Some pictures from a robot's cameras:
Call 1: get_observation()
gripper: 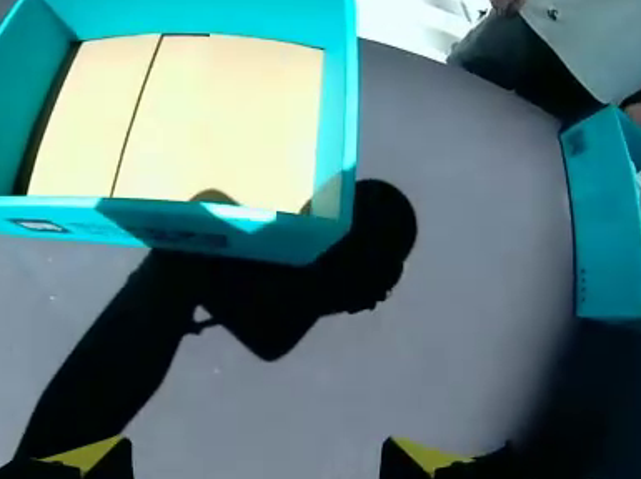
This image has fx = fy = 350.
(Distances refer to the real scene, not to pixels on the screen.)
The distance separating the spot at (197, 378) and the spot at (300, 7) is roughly 17 inches.
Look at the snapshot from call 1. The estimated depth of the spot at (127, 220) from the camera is 9 inches.
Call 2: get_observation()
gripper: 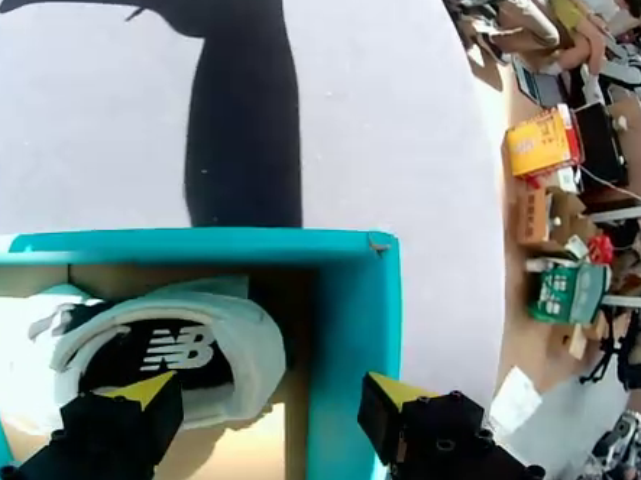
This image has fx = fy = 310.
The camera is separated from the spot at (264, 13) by 11 inches.
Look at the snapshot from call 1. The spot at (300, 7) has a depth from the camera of 14 inches.
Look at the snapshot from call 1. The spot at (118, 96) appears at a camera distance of 14 inches.
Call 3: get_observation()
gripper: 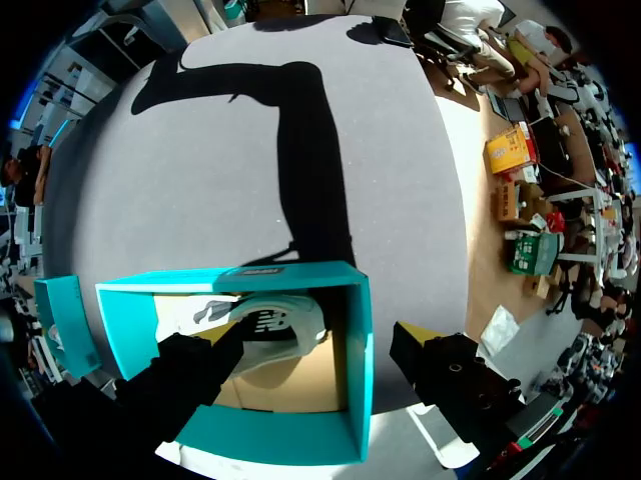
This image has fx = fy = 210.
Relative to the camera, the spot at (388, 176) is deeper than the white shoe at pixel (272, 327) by 2 inches.
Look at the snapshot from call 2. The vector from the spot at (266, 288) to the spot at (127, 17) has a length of 13 inches.
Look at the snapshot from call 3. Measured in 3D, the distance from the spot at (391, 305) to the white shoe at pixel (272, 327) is 7 inches.
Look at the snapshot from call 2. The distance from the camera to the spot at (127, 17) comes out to 9 inches.
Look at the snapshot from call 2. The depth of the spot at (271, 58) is 10 inches.
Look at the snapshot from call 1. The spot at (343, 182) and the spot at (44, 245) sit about 13 inches from each other.
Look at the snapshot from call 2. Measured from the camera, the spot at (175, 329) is 7 inches away.
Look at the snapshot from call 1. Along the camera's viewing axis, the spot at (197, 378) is 12 inches out.
